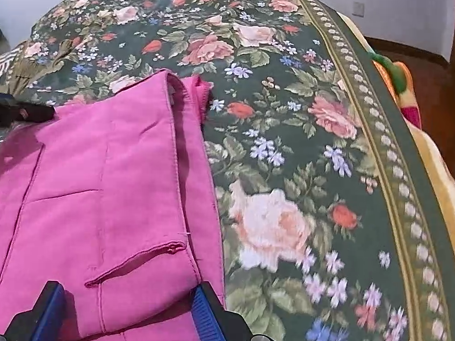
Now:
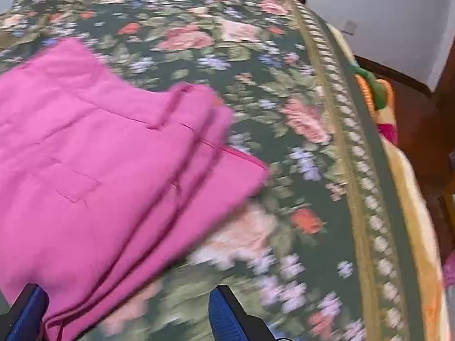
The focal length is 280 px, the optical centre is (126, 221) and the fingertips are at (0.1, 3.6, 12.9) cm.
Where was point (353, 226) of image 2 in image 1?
[390, 216]
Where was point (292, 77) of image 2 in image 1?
[314, 74]
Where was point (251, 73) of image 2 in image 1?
[274, 76]
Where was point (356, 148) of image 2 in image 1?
[383, 137]
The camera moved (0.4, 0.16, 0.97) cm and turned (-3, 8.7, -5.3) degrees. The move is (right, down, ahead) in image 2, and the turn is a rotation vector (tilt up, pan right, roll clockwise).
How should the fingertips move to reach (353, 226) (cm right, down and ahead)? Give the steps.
Same point in image 1: (390, 216)
Lens distortion: too large to triangulate
Estimated depth: about 14.0 cm
Right of the camera: about 15.0 cm
Down from the camera: about 0.3 cm
Offset = (right, down, depth) - fingertips = (15.0, 0.3, 14.0) - (0.1, 3.6, 12.9) = (14.9, -3.3, 1.1) cm
Would closing now pinch that exact spot? no
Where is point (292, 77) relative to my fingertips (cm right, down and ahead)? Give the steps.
Same point in image 1: (314, 74)
Lens distortion: too large to triangulate
Estimated depth: about 22.3 cm
Right of the camera: about 17.2 cm
Down from the camera: about -15.0 cm
Offset = (right, down, depth) - fingertips = (17.2, -15.0, 22.3) - (0.1, 3.6, 12.9) = (17.1, -18.6, 9.4) cm
Would closing now pinch that exact spot? no
